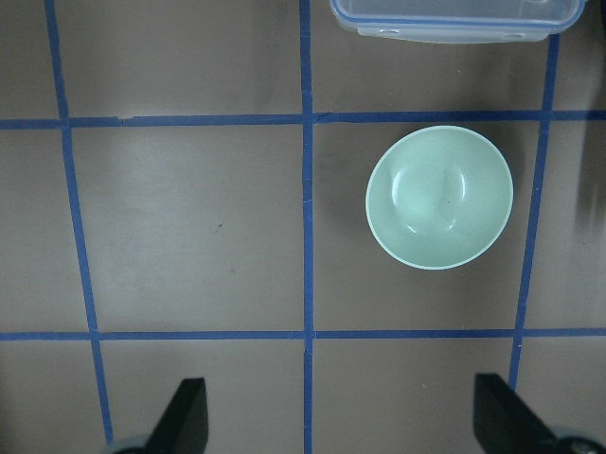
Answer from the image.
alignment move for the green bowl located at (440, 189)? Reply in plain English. 127 mm to the right and 63 mm up, then it's aligned.
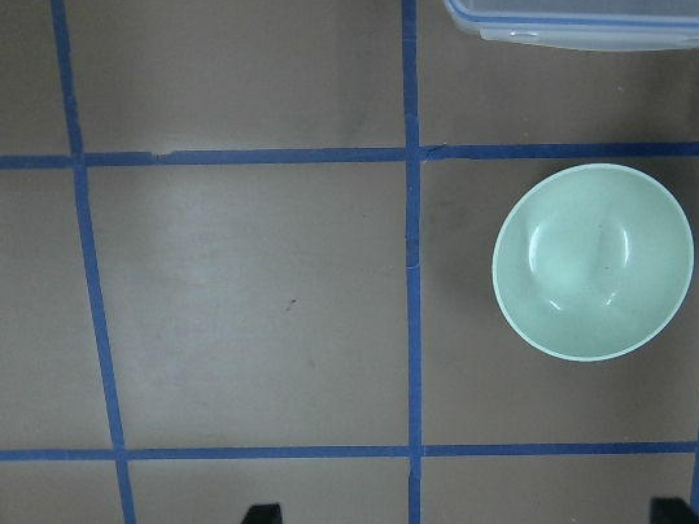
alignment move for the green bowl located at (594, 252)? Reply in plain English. 120 mm to the right and 58 mm up, then it's aligned.
